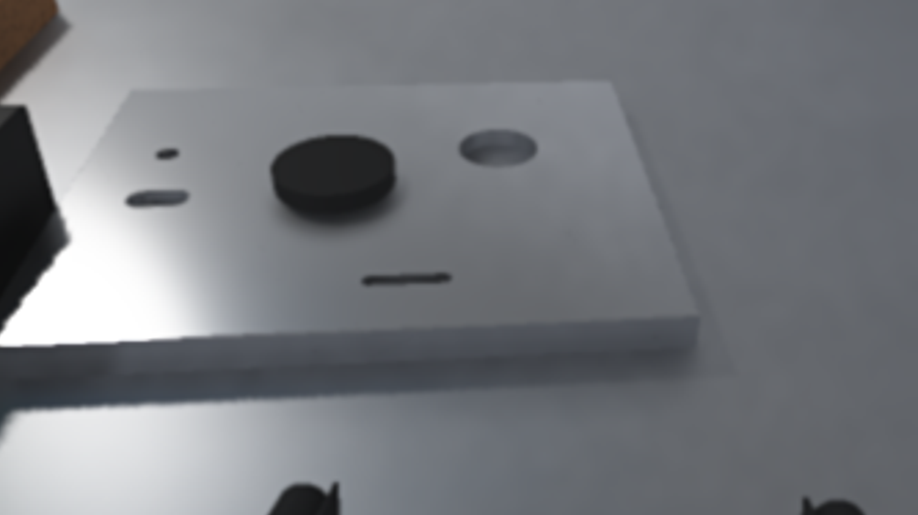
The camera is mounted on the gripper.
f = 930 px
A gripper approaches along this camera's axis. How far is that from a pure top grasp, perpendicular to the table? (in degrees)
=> 55
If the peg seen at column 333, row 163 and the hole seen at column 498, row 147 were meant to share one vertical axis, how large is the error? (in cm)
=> 6
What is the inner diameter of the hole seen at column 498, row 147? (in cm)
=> 3
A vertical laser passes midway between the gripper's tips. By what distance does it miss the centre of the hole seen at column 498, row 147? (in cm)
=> 19
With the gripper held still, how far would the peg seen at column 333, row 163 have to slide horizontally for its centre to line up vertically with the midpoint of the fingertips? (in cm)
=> 18
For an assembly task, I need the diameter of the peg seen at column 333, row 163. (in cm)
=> 4
